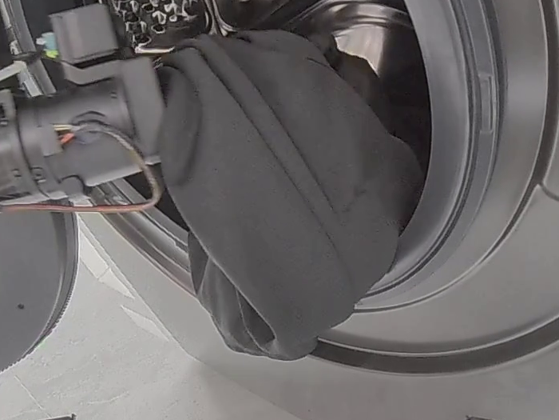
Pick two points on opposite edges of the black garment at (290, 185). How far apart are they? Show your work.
Physical size ≈ 14.5 cm
Endpoints: (230, 35), (345, 319)
Apparent size = √((345 - 230)² + (319 - 35)²) = 306 px
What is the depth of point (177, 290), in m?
0.425
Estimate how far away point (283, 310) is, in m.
0.167
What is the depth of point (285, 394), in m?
0.465
